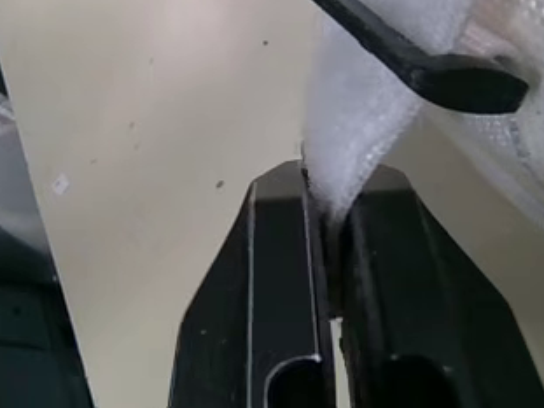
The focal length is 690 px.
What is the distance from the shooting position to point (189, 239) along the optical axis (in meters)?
0.155

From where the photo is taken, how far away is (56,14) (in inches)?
7.86

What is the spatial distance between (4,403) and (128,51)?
162 millimetres

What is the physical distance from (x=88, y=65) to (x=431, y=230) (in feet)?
0.450

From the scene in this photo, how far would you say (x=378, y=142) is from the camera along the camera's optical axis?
79 mm

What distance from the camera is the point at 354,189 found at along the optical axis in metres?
0.080

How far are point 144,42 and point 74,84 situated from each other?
2.6 cm

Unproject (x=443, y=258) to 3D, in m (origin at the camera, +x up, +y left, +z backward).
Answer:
(-0.006, -0.018, -0.073)

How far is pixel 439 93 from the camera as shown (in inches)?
2.55

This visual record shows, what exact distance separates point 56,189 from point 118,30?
0.152 feet

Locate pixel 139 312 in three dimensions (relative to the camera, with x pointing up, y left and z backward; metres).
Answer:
(-0.024, 0.030, -0.159)

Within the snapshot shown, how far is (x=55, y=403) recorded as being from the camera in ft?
0.952

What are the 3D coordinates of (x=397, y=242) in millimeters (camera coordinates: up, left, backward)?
(-4, -14, -74)

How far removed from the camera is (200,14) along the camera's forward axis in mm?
168

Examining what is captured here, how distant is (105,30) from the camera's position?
18.6 cm

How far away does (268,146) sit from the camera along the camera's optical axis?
0.148m
